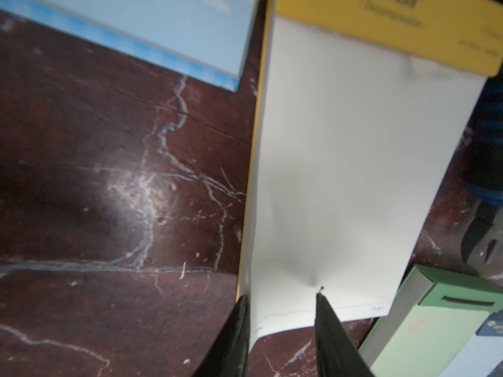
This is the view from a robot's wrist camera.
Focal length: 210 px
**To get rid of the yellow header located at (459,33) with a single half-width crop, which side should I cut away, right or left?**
right

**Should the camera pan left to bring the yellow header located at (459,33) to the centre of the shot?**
no

